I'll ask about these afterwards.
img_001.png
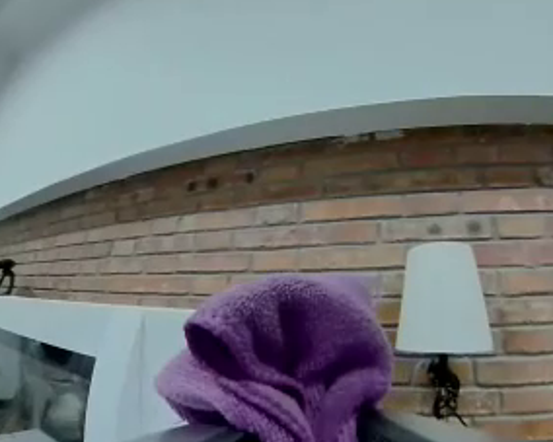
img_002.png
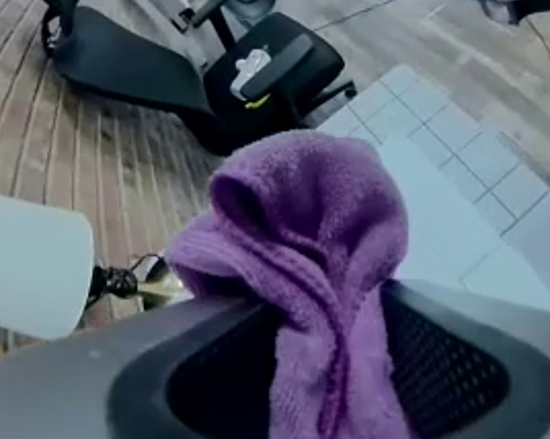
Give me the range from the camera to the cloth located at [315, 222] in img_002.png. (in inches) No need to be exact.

4 in

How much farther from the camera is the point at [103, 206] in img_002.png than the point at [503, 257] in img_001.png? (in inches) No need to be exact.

6 in

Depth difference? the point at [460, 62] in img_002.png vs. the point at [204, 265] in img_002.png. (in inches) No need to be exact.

38 in

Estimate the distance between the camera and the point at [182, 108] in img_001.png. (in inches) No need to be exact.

31 in

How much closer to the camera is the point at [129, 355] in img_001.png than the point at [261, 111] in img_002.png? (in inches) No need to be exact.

32 in

